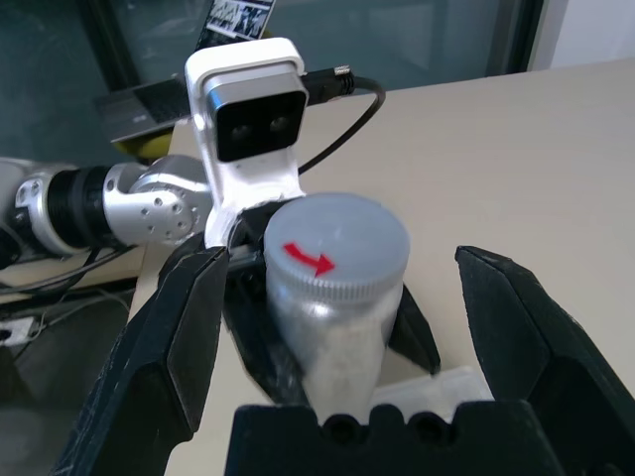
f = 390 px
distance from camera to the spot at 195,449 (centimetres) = 25.5
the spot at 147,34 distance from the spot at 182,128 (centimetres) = 65.3
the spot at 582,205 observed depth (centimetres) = 43.2
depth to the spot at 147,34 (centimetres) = 113.8
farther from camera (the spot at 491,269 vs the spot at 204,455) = spot at 204,455
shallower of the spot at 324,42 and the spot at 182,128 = spot at 182,128
